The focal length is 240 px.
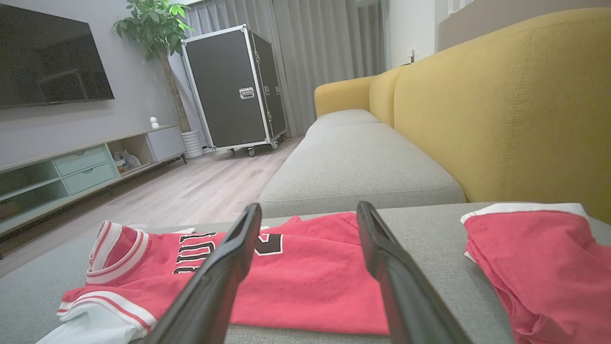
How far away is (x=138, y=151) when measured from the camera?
246.8 cm

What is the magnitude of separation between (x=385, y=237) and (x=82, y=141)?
2.938 metres

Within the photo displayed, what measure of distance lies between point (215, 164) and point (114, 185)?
1083mm

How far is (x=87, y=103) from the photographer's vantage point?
7.051 ft

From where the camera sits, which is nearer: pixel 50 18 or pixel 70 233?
pixel 70 233

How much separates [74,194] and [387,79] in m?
2.427

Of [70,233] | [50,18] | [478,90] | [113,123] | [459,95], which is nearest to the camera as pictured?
[478,90]

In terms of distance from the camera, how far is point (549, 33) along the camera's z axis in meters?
0.395

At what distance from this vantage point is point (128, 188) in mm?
2304

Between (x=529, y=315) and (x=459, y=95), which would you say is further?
(x=459, y=95)

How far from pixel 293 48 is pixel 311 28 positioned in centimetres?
33.4

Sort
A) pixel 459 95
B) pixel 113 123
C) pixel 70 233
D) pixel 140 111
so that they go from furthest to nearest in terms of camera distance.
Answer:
pixel 140 111 → pixel 113 123 → pixel 70 233 → pixel 459 95

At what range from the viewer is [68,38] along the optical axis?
1.905 metres

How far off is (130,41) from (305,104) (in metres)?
2.265

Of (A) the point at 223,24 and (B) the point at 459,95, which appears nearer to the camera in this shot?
(B) the point at 459,95

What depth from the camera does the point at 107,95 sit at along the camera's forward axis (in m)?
2.258

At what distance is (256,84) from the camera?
2.436 metres

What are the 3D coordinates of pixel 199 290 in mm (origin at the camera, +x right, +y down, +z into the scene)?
(-30, 28, 66)

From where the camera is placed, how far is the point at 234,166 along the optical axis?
2.465 m

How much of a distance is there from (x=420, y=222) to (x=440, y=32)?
1615 mm

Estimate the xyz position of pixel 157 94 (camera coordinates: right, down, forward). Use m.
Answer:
(-1.918, -1.251, 3.003)

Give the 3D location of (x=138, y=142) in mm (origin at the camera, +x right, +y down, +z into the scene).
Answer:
(-1750, -509, 2422)

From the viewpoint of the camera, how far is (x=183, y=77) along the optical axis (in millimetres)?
3421
